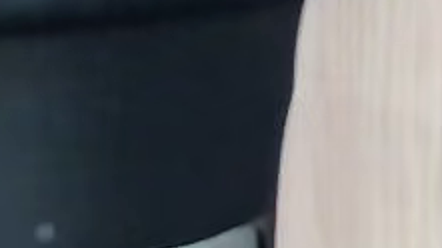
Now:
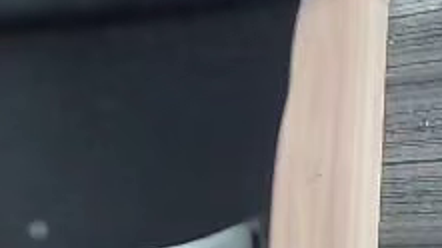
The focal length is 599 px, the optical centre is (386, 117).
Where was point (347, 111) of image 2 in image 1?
out of view
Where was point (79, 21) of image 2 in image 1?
on the gripper
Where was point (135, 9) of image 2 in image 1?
on the gripper
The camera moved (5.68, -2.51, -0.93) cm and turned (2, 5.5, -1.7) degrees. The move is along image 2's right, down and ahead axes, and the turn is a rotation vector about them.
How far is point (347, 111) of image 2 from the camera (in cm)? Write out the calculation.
Match in image 1: out of view, so can't triangulate
Depth ≈ 69.6 cm
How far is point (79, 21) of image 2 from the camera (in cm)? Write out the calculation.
Match in image 1: it moves with the camera, so can't triangulate
Depth ≈ 4.8 cm
